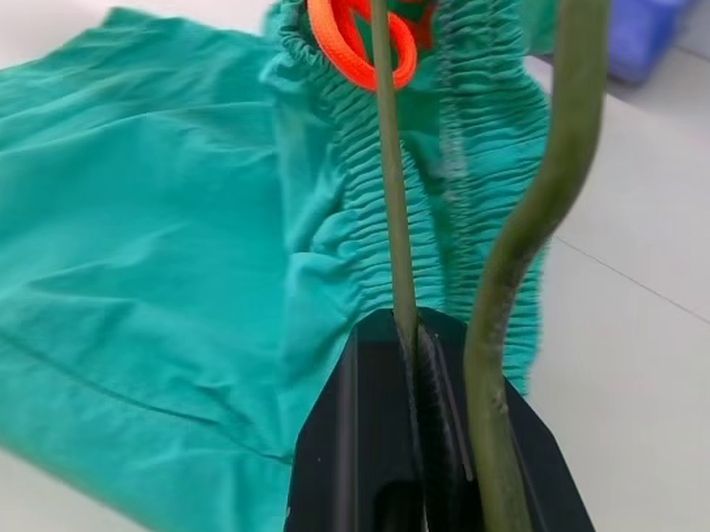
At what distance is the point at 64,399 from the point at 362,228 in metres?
0.112

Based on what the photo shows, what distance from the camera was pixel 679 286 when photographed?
0.911ft

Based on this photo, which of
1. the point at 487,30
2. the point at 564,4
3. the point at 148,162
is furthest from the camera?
the point at 148,162

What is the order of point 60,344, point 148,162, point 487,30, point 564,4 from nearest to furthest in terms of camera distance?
point 564,4 < point 487,30 < point 60,344 < point 148,162

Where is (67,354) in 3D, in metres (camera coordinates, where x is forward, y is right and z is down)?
(0.169, -0.096, 0.030)

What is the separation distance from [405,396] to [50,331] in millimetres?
153

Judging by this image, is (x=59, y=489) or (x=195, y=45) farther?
(x=195, y=45)

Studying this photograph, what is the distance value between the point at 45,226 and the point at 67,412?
93 millimetres

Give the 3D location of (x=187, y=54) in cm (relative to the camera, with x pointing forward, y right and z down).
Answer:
(31.6, -10.3, -13.0)

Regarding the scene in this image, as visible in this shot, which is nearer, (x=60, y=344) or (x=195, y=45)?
(x=60, y=344)

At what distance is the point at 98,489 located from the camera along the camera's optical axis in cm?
14.8

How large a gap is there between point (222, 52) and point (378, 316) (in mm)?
286

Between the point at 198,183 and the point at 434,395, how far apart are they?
0.195m

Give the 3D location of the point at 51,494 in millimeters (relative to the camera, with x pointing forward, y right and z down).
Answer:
(145, -88, 66)

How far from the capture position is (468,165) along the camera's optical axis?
0.125 metres

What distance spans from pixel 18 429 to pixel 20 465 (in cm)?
1.1

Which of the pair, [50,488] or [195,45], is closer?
[50,488]

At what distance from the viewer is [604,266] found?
27.5cm

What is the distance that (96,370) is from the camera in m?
0.168

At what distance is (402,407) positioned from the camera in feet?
0.211

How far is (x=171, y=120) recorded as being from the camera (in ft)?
0.830

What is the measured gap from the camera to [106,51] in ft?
1.007

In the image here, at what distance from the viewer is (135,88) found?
0.937ft
